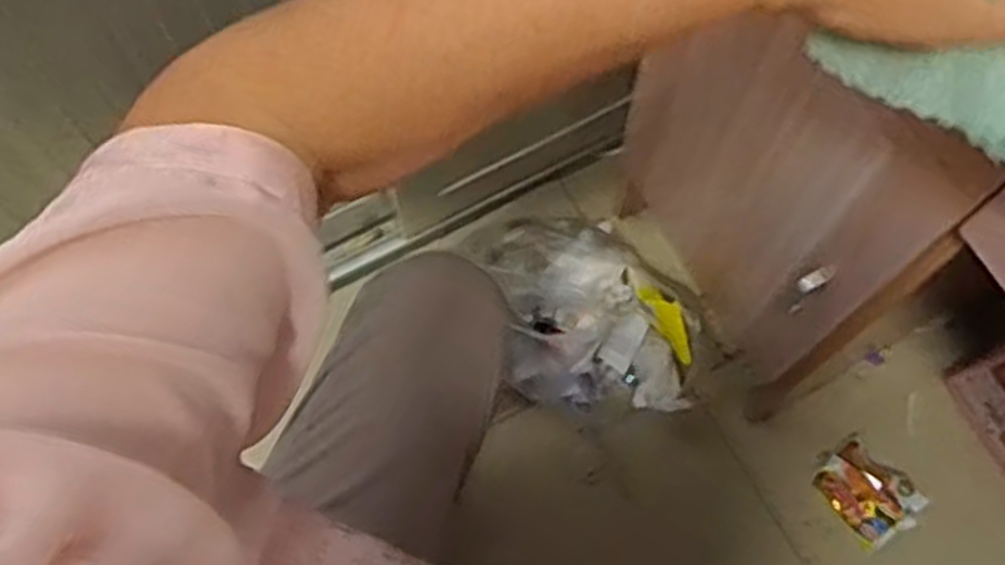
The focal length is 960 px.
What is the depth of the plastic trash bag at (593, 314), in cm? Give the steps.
Endpoints: (456, 246), (691, 404)
Real span ≈ 29.3 cm
Span in pixels = √((691 - 456)² + (404 - 246)²) = 283 px
Distance = focal length · real span / span in pixels = 960 · 29.3 / 283 = 99.4 cm
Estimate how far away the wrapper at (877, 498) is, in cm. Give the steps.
Endpoints: (829, 450), (907, 529)
Real span ≈ 11.6 cm
Span in pixels = √((907 - 829)² + (529 - 450)²) = 111 px
Distance = focal length · real span / span in pixels = 960 · 11.6 / 111 = 100.3 cm
